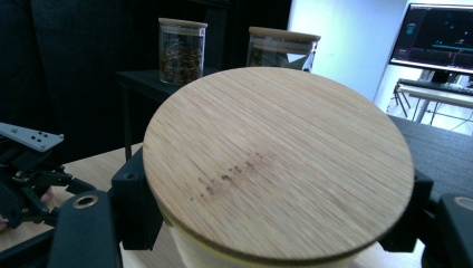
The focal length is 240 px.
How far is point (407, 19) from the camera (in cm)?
144.5
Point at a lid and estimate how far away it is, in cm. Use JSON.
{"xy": [292, 36], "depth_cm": 20.2}
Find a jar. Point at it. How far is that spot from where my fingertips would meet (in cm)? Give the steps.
Where the fingertips would meet: pixel (255, 147), depth: about 11.2 cm
Jar: pixel (181, 32), depth: about 32.4 cm
Forward = object depth - fingertip depth = 32.4 - 11.2 = 21.2 cm
Right of the fingertips: about -8.2 cm
Down from the fingertips: about -14.1 cm
Straight-line distance = sqrt(forward^2 + right^2 + down^2) = sqrt(21.2^2 + (-8.2)^2 + (-14.1)^2) = 26.7 cm
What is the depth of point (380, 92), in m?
1.682
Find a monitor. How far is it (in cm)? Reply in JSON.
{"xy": [434, 41], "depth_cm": 141.5}
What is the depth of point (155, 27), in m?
1.299
